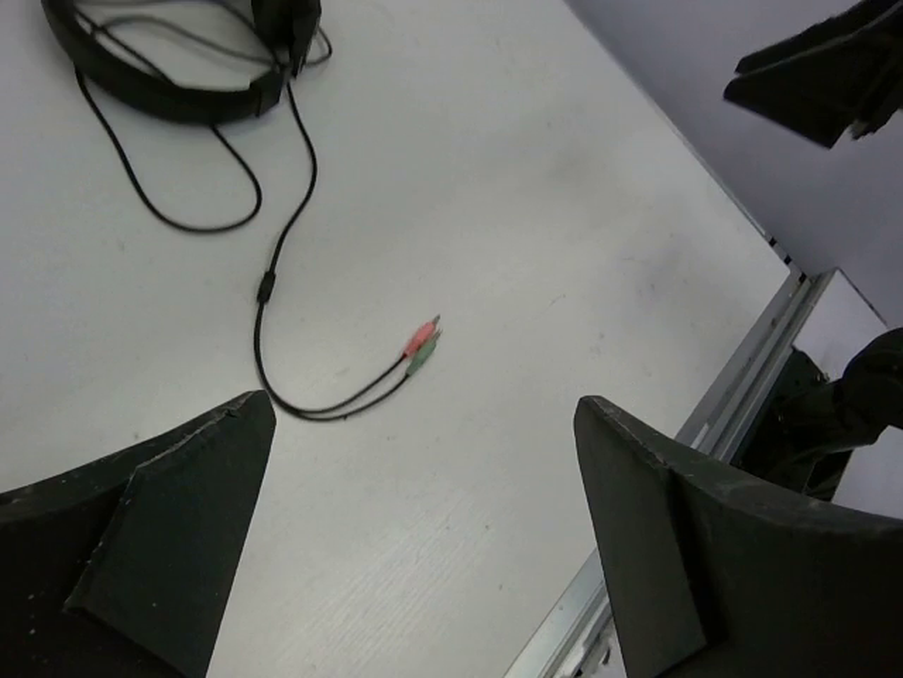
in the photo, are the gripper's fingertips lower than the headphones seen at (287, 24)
yes
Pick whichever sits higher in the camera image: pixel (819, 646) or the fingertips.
the fingertips
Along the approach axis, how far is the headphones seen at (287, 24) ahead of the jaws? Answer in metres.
~0.358 m
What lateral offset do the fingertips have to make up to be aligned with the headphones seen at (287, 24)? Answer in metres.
0.111 m to the left
